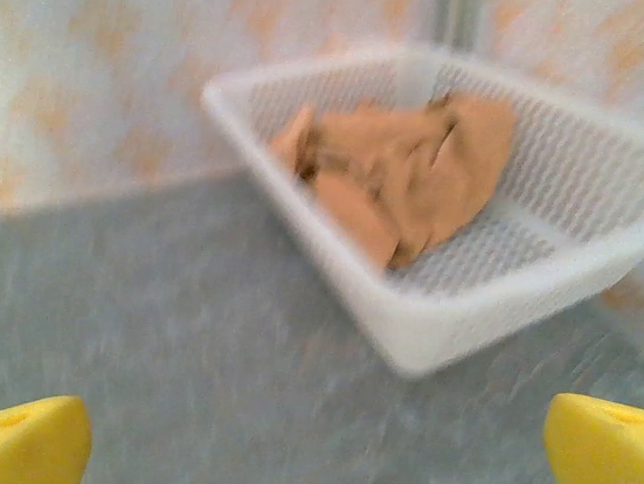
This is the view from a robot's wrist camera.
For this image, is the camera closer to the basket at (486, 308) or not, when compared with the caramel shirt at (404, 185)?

Yes.

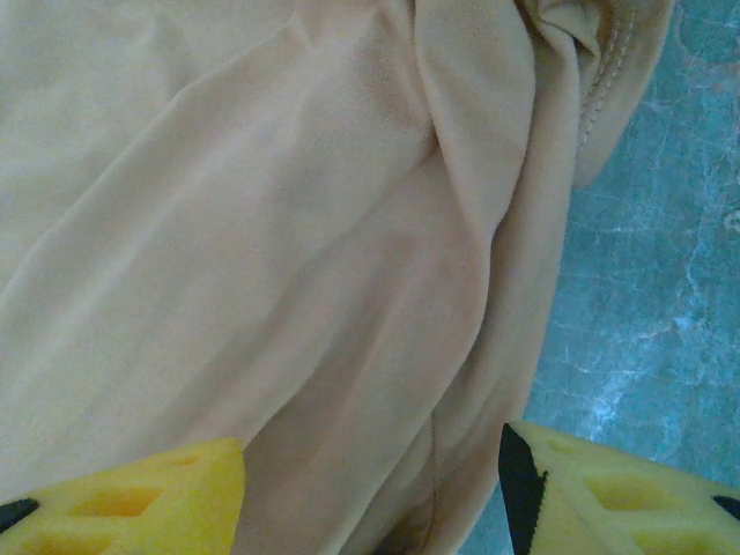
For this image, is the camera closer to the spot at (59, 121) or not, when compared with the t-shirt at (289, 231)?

No.

